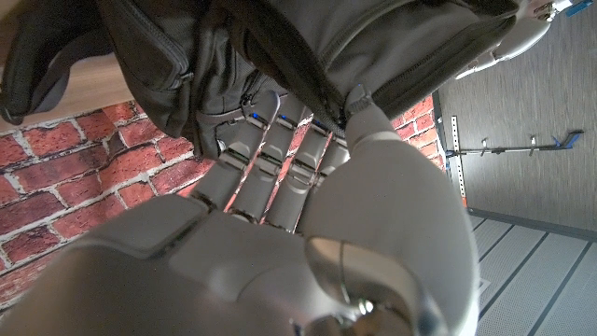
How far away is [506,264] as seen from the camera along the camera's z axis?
1483 mm

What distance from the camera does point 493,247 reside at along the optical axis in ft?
5.351

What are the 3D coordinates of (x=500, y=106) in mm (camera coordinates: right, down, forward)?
(1497, -478, 1566)

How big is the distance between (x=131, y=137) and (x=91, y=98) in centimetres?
10.8

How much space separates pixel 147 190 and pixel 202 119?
0.453 m

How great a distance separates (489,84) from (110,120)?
2.239 m

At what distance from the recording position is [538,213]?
160.8cm

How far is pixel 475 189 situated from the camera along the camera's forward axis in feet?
6.375

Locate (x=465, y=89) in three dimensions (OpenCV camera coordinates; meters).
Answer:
(1.355, -0.663, 1.726)

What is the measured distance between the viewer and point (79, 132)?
54.5 centimetres

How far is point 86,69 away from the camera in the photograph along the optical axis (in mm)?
357

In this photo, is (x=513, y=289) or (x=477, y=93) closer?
(x=513, y=289)

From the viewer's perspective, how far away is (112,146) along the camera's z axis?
55.2 cm

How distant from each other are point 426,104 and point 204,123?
1080 mm

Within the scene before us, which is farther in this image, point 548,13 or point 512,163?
point 512,163

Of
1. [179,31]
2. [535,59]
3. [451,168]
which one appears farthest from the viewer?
[451,168]

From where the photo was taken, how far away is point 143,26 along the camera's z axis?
141mm
